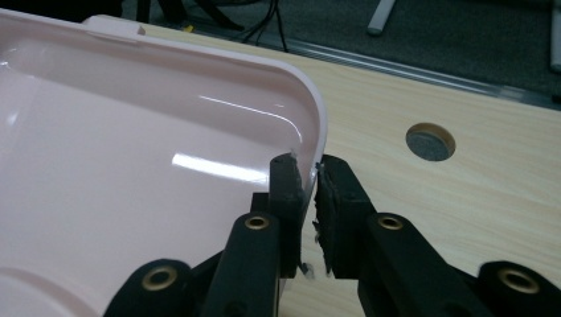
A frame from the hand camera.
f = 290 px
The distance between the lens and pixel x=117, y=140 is 0.2 m.
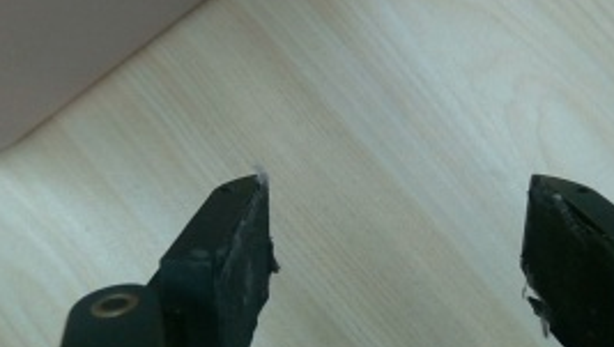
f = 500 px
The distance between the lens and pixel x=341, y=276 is 0.2 m.
